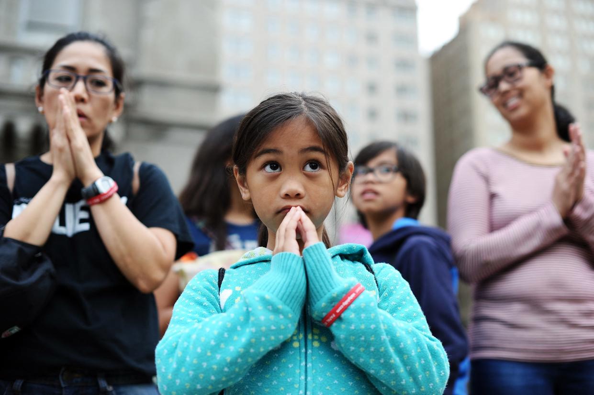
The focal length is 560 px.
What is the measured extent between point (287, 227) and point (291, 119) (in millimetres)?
343

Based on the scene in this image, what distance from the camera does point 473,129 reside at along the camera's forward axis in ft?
194

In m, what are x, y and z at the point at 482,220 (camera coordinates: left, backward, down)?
(-1.00, -3.04, 0.13)

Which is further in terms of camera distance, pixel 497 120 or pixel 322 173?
pixel 497 120

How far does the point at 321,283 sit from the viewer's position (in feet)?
4.92

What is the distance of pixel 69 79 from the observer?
2.57m

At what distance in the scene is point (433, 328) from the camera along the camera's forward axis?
2.87m

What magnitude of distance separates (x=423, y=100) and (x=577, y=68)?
57.2 ft

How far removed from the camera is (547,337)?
263 centimetres

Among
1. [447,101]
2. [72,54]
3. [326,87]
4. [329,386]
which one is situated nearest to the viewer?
[329,386]

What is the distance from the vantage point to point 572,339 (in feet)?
8.55

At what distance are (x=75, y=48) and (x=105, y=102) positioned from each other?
29 centimetres

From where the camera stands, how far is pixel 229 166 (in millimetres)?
2033

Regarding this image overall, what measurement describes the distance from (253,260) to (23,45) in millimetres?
5716

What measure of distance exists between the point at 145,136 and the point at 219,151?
3.47 meters

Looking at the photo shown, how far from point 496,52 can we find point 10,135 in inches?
204

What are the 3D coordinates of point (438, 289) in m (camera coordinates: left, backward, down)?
(-0.73, -2.91, 0.48)

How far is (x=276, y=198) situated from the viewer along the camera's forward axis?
1.66 metres

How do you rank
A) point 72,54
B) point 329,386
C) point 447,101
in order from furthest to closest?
point 447,101 → point 72,54 → point 329,386

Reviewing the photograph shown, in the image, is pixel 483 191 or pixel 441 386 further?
pixel 483 191

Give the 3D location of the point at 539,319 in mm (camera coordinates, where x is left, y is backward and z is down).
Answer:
(-1155, -2689, 583)

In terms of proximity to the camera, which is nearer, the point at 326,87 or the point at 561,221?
the point at 561,221

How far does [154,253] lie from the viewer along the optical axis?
2.28m
